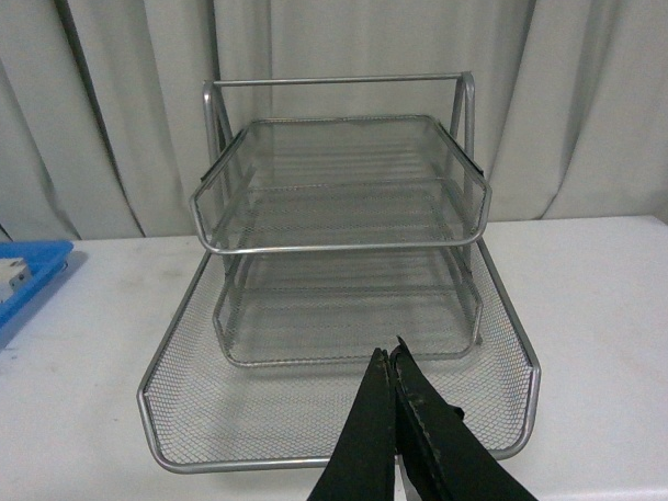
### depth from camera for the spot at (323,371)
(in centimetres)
45.9 cm.

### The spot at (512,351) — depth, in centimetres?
Roughly 30.6 cm.

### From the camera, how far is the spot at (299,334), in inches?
Around 20.1 in.

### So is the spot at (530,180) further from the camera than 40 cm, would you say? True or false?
True

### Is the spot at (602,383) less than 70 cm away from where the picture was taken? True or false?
True

